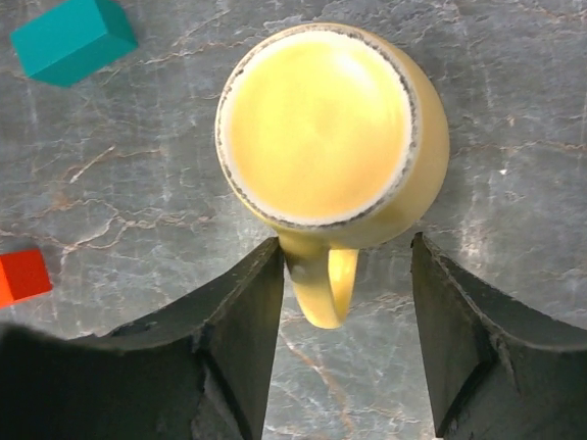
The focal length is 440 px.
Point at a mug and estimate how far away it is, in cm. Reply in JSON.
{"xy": [334, 139], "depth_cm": 11.6}
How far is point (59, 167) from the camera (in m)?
0.245
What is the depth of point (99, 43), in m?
0.218
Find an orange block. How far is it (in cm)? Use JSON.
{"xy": [6, 279], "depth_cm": 22.3}
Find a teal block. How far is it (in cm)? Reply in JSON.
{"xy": [79, 37], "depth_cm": 21.4}
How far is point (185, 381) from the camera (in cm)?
6.1
